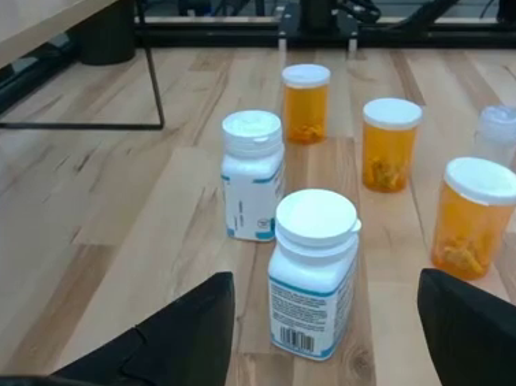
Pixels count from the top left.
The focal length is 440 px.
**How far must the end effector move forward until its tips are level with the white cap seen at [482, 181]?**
Roughly 15.3 centimeters.

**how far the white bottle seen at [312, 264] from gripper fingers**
Roughly 9.9 centimeters.

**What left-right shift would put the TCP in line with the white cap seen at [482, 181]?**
Right by 10.5 centimeters.

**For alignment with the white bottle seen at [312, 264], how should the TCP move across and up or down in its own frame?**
Right by 0.3 centimeters, down by 3.8 centimeters.

